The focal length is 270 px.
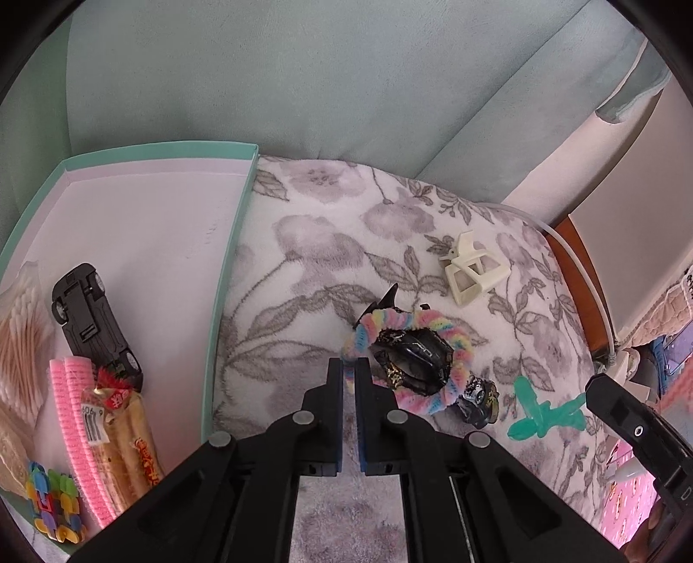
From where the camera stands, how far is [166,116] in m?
0.151

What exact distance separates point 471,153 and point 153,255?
289 millimetres

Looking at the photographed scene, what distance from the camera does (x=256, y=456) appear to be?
2.60 inches

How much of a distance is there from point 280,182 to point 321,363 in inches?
5.95

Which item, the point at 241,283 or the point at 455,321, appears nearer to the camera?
the point at 241,283

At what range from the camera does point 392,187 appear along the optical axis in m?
0.237

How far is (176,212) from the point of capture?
162mm

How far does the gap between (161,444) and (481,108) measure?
1.086 feet

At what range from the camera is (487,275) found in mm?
175

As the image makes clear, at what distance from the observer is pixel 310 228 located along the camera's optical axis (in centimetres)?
18.9

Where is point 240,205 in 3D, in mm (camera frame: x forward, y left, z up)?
(149, 64, 57)

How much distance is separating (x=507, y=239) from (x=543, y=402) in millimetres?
186

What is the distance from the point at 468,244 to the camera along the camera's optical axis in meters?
0.196

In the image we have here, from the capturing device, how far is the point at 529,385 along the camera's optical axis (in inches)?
6.86

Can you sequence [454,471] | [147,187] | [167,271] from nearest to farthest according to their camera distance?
1. [454,471]
2. [167,271]
3. [147,187]

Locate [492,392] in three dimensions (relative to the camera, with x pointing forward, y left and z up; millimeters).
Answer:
(128, -84, -54)

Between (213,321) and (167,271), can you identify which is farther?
(167,271)

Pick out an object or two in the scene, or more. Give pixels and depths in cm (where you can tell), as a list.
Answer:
- teal green plastic toy (541, 415): 16.2 cm
- rainbow fuzzy hair tie (450, 341)
- pink comb (78, 428)
- black toy car (90, 320)
- teal-rimmed box (225, 269): 12.9 cm
- snack pack (126, 433)
